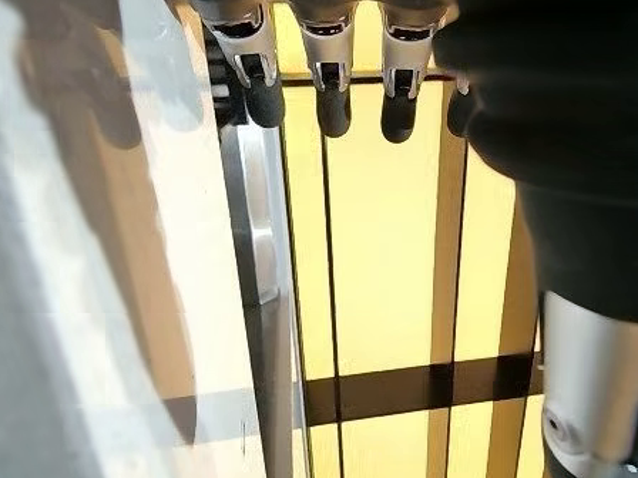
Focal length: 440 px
Query: Give me the range from the camera to the point at [192, 30]. I need it in centimetres. Return JSON.
Result: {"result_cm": 13}
Query: Camera distance of the point at [131, 98]? I need it in centimetres. Return JSON.
Result: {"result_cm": 8}
Query: Find the distance between the point at [9, 416] and the camera. I need it in centimetres. Return JSON.
Result: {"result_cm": 5}
